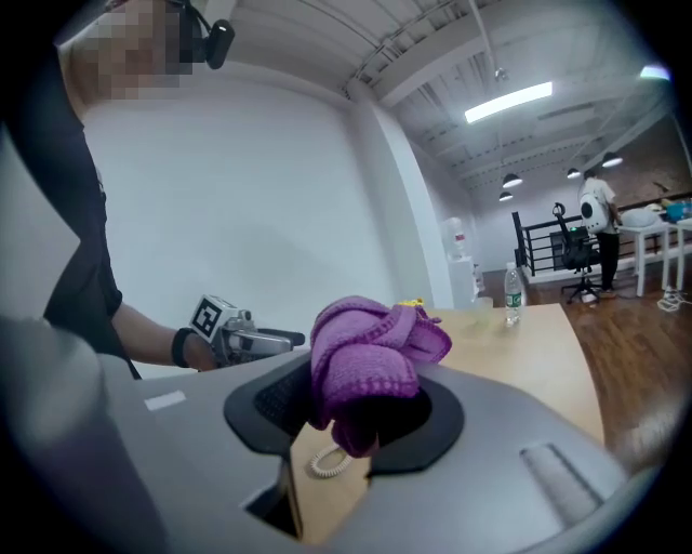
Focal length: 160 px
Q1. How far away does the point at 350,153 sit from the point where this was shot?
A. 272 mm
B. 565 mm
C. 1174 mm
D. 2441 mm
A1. C

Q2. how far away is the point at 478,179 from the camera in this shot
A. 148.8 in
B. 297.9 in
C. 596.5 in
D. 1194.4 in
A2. A

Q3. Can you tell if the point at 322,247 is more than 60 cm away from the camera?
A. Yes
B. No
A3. A

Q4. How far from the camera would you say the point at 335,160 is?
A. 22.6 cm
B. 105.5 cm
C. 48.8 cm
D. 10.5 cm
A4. B

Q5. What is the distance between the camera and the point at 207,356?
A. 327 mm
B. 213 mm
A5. B

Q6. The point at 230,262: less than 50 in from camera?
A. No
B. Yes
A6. B

